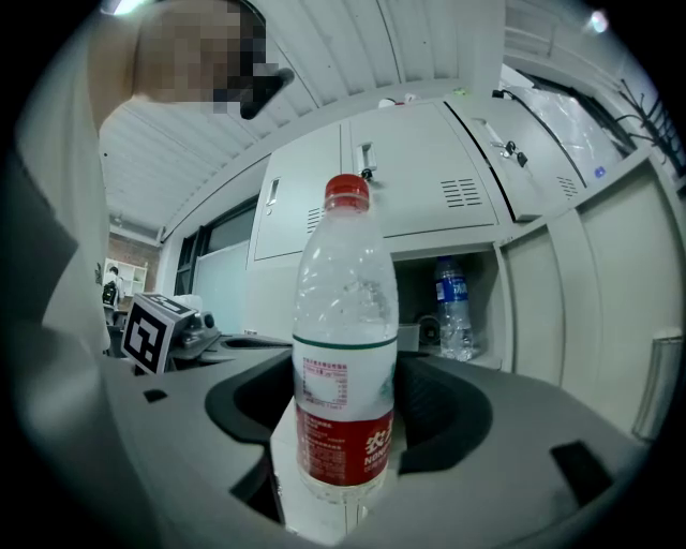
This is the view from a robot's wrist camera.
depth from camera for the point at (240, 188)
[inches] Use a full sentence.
The range from the camera to the point at (240, 188) is 64.2 inches.
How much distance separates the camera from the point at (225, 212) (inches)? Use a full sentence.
Seen from the camera, the point at (225, 212) lies at a depth of 79.8 inches.
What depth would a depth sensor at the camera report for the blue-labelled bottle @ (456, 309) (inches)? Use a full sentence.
From the viewpoint of this photo, the blue-labelled bottle @ (456, 309) is 10.7 inches away.
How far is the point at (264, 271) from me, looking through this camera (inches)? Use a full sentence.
The point at (264, 271) is at a depth of 14.6 inches.
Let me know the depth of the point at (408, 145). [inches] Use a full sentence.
The depth of the point at (408, 145) is 11.8 inches.
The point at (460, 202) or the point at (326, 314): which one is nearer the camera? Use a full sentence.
The point at (460, 202) and the point at (326, 314) differ in depth, and the closer of them is the point at (326, 314).
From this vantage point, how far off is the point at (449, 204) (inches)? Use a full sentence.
The camera is separated from the point at (449, 204) by 9.7 inches.
